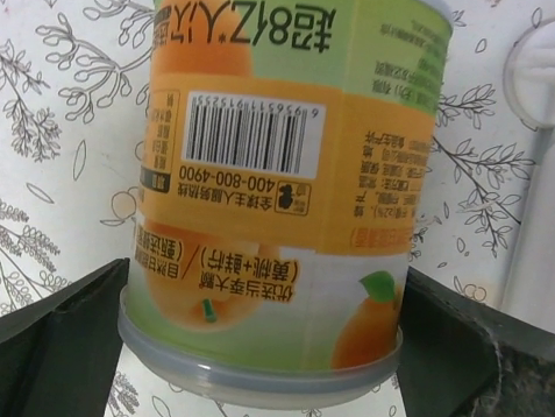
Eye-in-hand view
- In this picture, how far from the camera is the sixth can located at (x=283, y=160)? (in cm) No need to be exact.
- about 8 cm
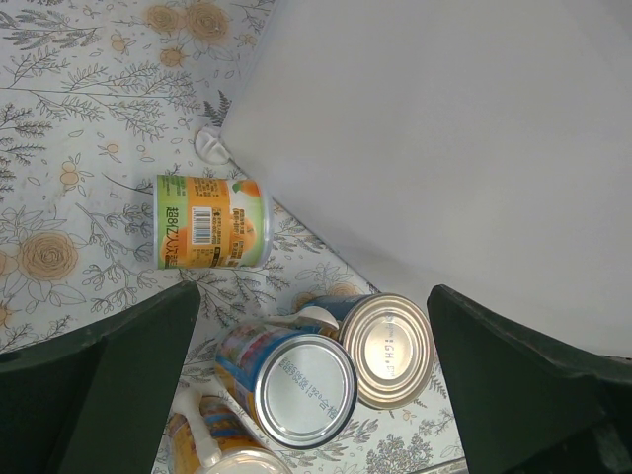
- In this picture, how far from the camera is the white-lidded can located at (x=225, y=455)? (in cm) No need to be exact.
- about 20 cm
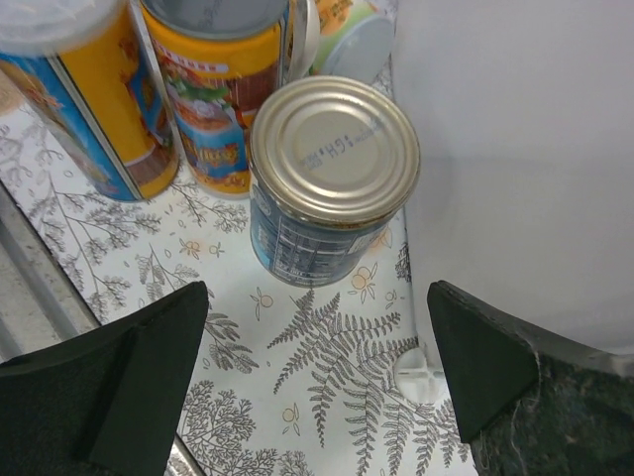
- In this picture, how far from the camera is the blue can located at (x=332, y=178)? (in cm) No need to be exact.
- about 18 cm
